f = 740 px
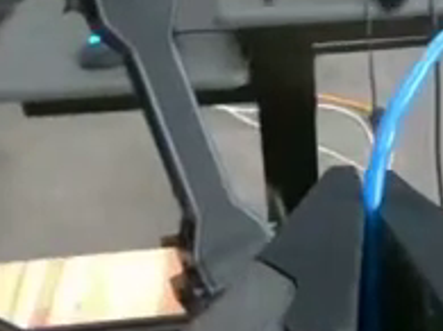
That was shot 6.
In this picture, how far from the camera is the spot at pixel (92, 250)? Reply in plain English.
Around 205.1 cm.

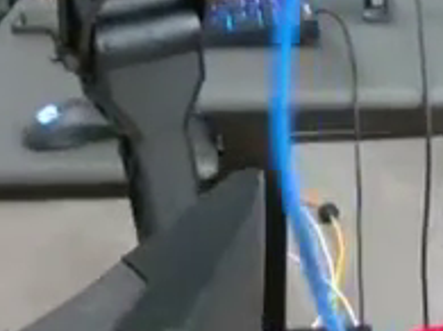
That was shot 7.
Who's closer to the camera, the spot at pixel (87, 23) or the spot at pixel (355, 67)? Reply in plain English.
The spot at pixel (87, 23) sits closer.

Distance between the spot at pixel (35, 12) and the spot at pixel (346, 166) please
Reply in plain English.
Somewhere around 150.3 cm.

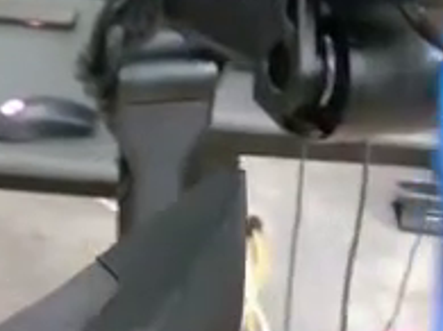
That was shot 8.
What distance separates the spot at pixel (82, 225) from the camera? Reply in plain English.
232.1 cm or so.

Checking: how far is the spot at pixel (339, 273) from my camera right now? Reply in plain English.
223.9 cm.

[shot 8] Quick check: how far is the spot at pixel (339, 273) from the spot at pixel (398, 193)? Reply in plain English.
Roughly 48.9 cm.

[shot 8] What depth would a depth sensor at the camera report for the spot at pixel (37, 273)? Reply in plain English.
The spot at pixel (37, 273) sits about 211.3 cm away.

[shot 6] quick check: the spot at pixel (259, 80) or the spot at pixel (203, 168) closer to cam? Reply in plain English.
I'd say the spot at pixel (203, 168).

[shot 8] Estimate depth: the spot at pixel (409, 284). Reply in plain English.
The depth is 222.5 cm.

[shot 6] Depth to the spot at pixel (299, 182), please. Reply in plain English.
The spot at pixel (299, 182) sits about 97.5 cm away.

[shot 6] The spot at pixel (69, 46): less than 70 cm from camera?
No

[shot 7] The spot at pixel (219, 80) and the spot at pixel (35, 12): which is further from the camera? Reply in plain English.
The spot at pixel (35, 12) lies farther out.

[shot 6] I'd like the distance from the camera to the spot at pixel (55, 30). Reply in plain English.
Around 104.8 cm.

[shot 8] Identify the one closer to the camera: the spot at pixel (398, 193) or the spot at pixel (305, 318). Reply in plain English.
The spot at pixel (305, 318), I think.

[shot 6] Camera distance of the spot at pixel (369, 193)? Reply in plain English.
9.4 cm from the camera.

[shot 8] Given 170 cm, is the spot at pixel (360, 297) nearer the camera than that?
No

